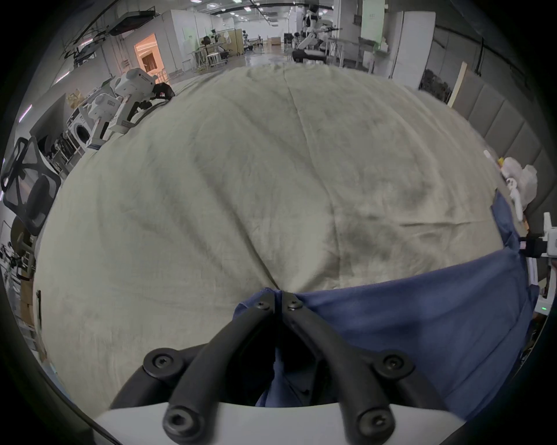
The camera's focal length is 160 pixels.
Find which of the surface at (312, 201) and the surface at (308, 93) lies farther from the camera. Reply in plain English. the surface at (308, 93)
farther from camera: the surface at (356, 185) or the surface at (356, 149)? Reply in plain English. The surface at (356, 149) lies farther out.
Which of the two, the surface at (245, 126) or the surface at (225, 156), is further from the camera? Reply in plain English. The surface at (245, 126) is further away.
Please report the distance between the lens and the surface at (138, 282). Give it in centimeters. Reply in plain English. It's roughly 13.1 cm from the lens.
